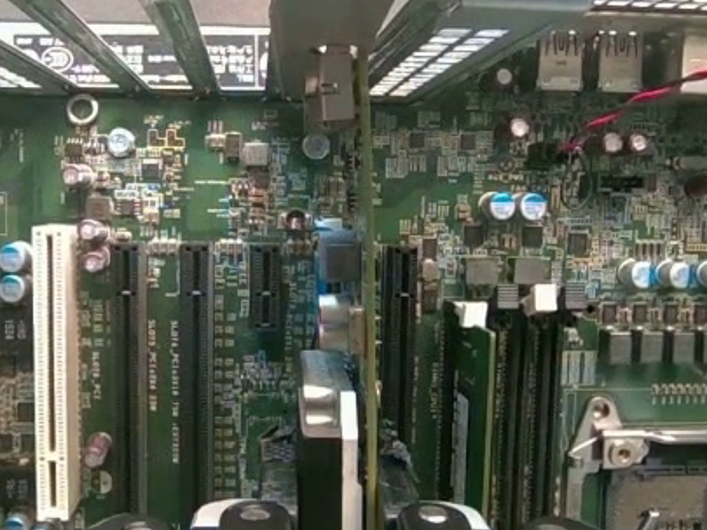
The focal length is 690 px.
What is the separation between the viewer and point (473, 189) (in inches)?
8.48

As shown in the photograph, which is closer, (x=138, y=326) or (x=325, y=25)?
(x=325, y=25)

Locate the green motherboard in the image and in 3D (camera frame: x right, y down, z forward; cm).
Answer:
(210, 224), at (-4.3, -1.2, 20.5)

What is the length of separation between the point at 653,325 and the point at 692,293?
16 millimetres

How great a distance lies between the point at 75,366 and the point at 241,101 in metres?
0.094

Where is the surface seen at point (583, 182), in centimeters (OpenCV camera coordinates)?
(7.1, -2.6, 22.0)

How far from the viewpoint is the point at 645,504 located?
23.1 cm

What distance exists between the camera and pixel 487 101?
213 mm

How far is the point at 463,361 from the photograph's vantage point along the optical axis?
0.205 meters

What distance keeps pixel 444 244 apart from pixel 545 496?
87mm

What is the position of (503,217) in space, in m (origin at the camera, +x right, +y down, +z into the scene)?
(0.045, -0.014, 0.210)

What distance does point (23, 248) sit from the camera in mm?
193

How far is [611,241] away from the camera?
0.731 feet

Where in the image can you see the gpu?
(330,433)

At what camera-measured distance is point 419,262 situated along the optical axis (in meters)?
0.214

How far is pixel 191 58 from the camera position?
15.2 cm

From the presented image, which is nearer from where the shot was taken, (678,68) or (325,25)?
(325,25)

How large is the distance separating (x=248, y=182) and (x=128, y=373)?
0.069m

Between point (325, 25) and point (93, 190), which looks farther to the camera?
point (93, 190)
